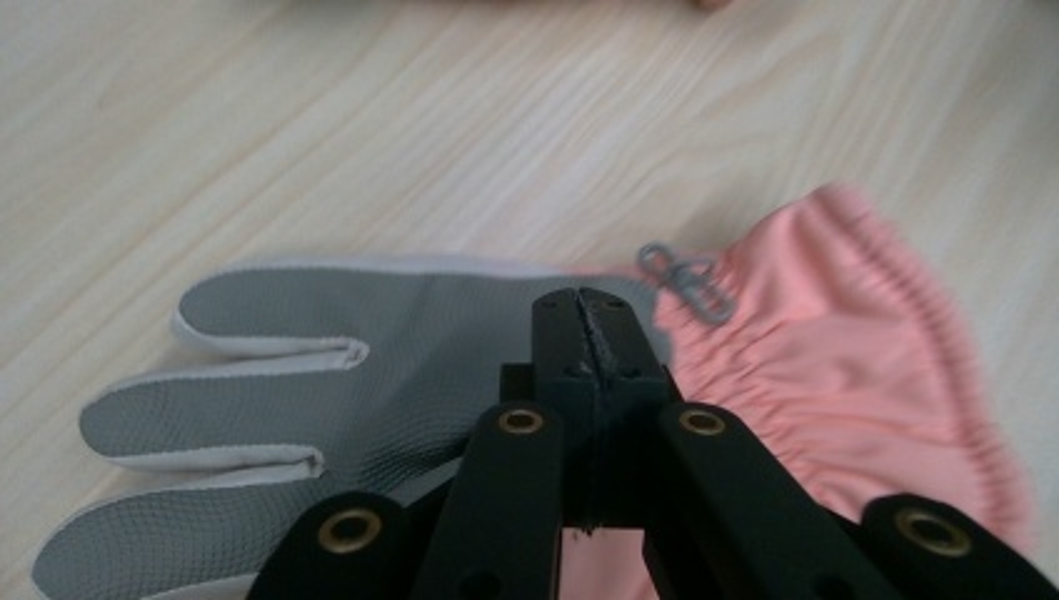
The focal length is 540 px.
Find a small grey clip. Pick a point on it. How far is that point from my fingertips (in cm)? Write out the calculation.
Where the fingertips would meet: at (578, 331), depth ~ 11.2 cm
Small grey clip: at (683, 283), depth ~ 16.8 cm
Forward = object depth - fingertip depth = 16.8 - 11.2 = 5.6 cm
Right of the fingertips ~ 3.8 cm
Down from the fingertips ~ -1.1 cm
Total distance = sqrt(forward**2 + right**2 + down**2) = sqrt(5.6**2 + 3.8**2 + (-1.1)**2) = 6.9 cm
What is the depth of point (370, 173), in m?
0.180
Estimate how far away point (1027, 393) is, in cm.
16.7
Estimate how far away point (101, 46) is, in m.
0.191
